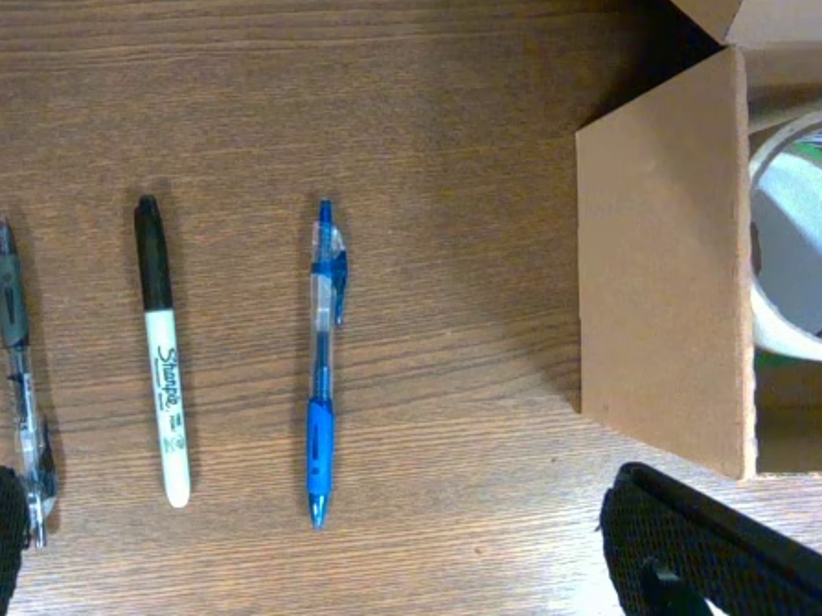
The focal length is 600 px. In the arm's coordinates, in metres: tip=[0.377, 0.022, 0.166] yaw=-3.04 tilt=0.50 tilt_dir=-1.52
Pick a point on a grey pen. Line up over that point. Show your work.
Grey pen: pixel (32, 434)
Spot straight below the gripper: (312, 377)
Gap right in the image ≈ -0.122 m
Gap up in the image ≈ -0.026 m
Image right, in the arm's axes = (cos(yaw), sin(yaw)) = (cos(-3.04), sin(-3.04)) = (-0.995, -0.101)
Image up, in the arm's axes = (-sin(yaw), cos(yaw)) = (0.101, -0.995)
Move = gap right * image right + gap up * image up = -0.122 * (-0.995, -0.101) + (-0.026) * (0.101, -0.995) = (0.119, 0.038) m
New position = tip + move = (0.377, 0.022) + (0.119, 0.038) = (0.496, 0.060) m
Distance to move = sqrt(0.119^2 + 0.038^2) = 0.125 m
Already lined up (within 0.02 m)? 0.125 >= 0.02, so no
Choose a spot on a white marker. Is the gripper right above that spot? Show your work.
White marker: pixel (149, 230)
Spot straight below the gripper: (312, 377)
Gap right in the image ≈ -0.071 m
Gap up in the image ≈ 0.064 m
Image right, in the arm's axes = (cos(yaw), sin(yaw)) = (cos(-3.04), sin(-3.04)) = (-0.995, -0.101)
Image up, in the arm's axes = (-sin(yaw), cos(yaw)) = (0.101, -0.995)
Move = gap right * image right + gap up * image up = -0.071 * (-0.995, -0.101) + 0.064 * (0.101, -0.995) = (0.077, -0.057) m
New position = tip + move = (0.377, 0.022) + (0.077, -0.057) = (0.454, -0.035) m
Distance to move = sqrt(0.077^2 + (-0.057)^2) = 0.096 m
Lined up (within 0.02 m)? 0.096 >= 0.02, so no
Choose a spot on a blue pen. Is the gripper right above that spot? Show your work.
Blue pen: pixel (330, 256)
Spot straight below the gripper: (312, 377)
Gap right in the image ≈ 0.007 m
Gap up in the image ≈ 0.054 m
Image right, in the arm's axes = (cos(yaw), sin(yaw)) = (cos(-3.04), sin(-3.04)) = (-0.995, -0.101)
Image up, in the arm's axes = (-sin(yaw), cos(yaw)) = (0.101, -0.995)
Move = gap right * image right + gap up * image up = 0.007 * (-0.995, -0.101) + 0.054 * (0.101, -0.995) = (-0.002, -0.054) m
New position = tip + move = (0.377, 0.022) + (-0.002, -0.054) = (0.375, -0.032) m
Distance to move = sqrt((-0.002)^2 + (-0.054)^2) = 0.054 m
Lined up (within 0.02 m)? 0.054 >= 0.02, so no
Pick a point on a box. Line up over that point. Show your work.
Box: pixel (808, 11)
Spot straight below the gripper: (312, 377)
Gap right in the image ≈ 0.151 m
Gap up in the image ≈ 0.122 m
Image right, in the arm's axes = (cos(yaw), sin(yaw)) = (cos(-3.04), sin(-3.04)) = (-0.995, -0.101)
Image up, in the arm's axes = (-sin(yaw), cos(yaw)) = (0.101, -0.995)
Move = gap right * image right + gap up * image up = 0.151 * (-0.995, -0.101) + 0.122 * (0.101, -0.995) = (-0.138, -0.137) m
New position = tip + move = (0.377, 0.022) + (-0.138, -0.137) = (0.239, -0.115) m
Distance to move = sqrt((-0.138)^2 + (-0.137)^2) = 0.194 m
Already lined up (within 0.02 m)? 0.194 >= 0.02, so no
